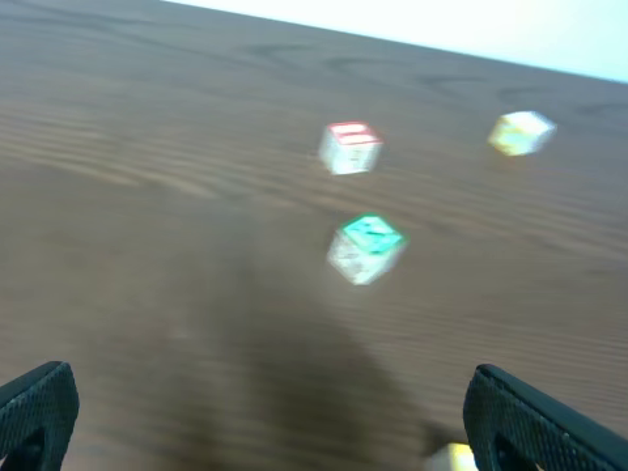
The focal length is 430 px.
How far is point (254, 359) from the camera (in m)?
0.24
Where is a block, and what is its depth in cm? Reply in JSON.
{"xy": [523, 130], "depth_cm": 39.3}
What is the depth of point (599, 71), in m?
0.58
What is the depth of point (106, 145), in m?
0.34
